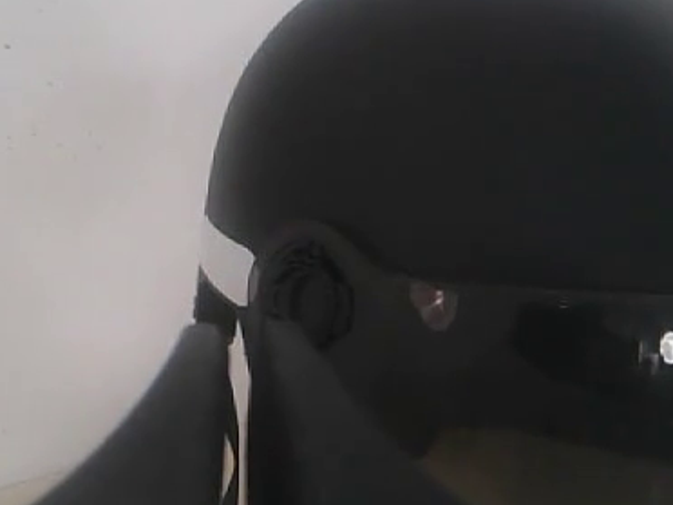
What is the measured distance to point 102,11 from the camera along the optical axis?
64.3 centimetres

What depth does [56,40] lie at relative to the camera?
0.634 m

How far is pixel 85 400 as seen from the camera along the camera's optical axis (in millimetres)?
745

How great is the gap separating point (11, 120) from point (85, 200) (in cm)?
8.7

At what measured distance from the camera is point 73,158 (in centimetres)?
67.1

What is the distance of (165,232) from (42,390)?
162mm

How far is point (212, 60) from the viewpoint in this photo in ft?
2.295

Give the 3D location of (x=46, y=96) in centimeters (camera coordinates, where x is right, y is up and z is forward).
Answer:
(-21.7, 11.6, 64.3)

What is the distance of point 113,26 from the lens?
2.135ft

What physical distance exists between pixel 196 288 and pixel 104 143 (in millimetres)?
153

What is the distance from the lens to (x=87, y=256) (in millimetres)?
704

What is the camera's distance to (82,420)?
750mm

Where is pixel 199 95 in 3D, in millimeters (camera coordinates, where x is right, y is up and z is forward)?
(-110, 127, 705)

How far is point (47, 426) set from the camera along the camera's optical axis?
735 mm

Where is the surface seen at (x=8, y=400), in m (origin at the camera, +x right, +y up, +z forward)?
(-0.264, -0.120, 0.710)
